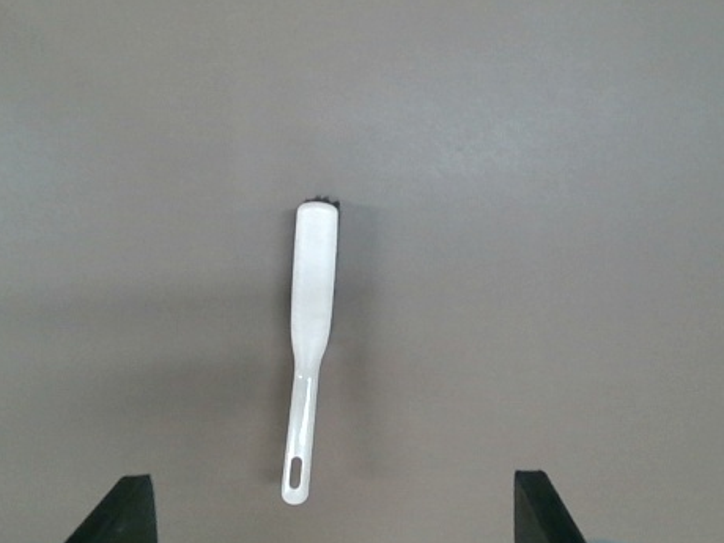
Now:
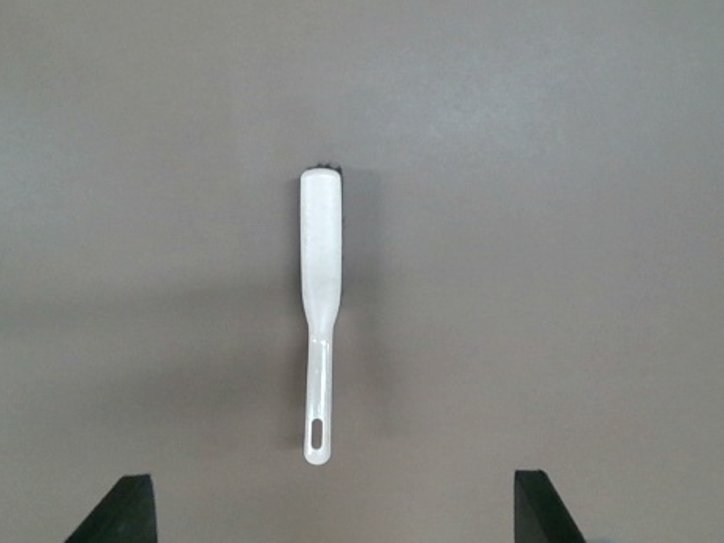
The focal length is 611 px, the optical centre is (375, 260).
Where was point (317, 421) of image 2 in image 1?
[296, 459]
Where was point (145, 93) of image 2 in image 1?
[147, 114]
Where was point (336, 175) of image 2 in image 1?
[333, 209]
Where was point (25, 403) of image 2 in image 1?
[0, 419]
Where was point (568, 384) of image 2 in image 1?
[556, 436]
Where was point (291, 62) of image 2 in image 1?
[297, 92]
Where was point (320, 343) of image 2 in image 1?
[305, 380]
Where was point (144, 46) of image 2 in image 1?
[149, 67]
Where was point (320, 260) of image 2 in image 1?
[311, 294]
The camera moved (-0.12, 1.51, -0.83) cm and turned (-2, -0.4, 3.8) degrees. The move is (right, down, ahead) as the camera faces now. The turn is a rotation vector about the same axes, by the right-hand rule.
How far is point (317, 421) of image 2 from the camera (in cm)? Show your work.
In image 1: (296, 459)
Lens distortion: small
With the camera's turn undone = (296, 459) rotated by (2, 0.4, -3.8) degrees = (314, 440)
Disparity in y = 440 - 421 = 19 px
Pixels from centre = 440 - 260 = 180 px
Depth = (focal length · move down - pixels from centre · move ahead) / disparity = (611 · 1.51 - 180 · (-0.83)) / 19 = (922.61 - (-149.4)) / 19 = 1072.01 / 19 = 56.4 cm
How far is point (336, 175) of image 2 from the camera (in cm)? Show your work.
In image 1: (333, 209)
Lens distortion: small
With the camera's turn undone = (333, 209) rotated by (2, 0.4, -3.8) degrees = (333, 190)
Disparity in y = 190 - 175 = 15 px
Pixels from centre = 190 - 260 = -70 px
Depth = (focal length · move down - pixels from centre · move ahead) / disparity = (611 · 1.51 - (-70) · (-0.83)) / 15 = (922.61 - 58.1) / 15 = 864.51 / 15 = 57.6 cm
